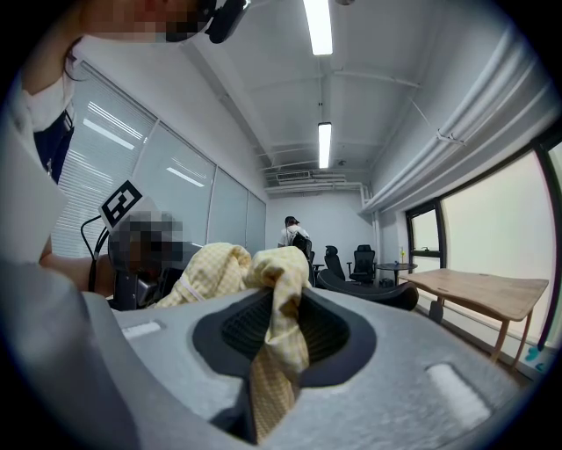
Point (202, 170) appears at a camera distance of 1.8 m.
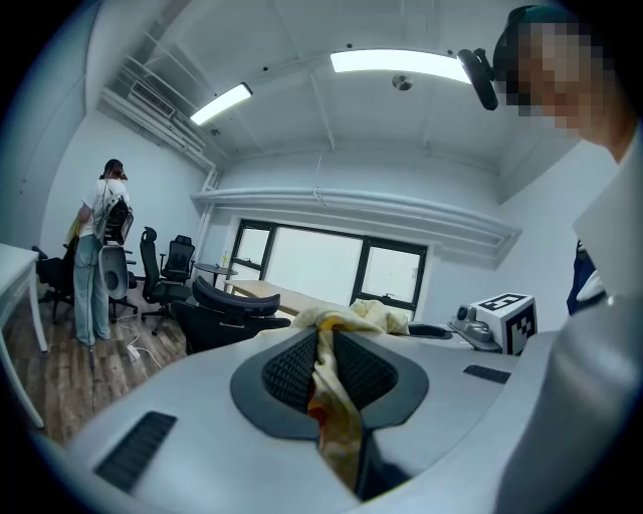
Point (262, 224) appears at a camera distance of 3.1 m.
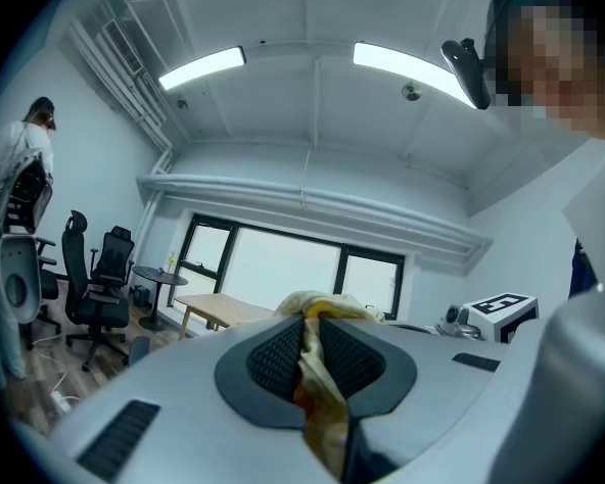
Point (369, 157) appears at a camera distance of 2.2 m.
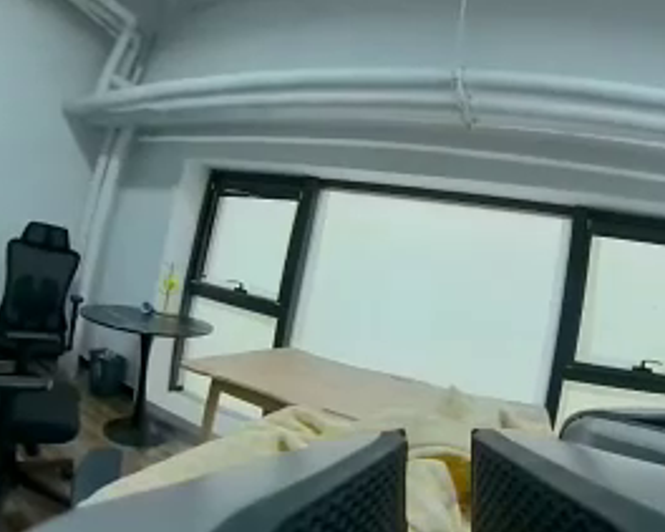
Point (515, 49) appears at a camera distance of 1.8 m.
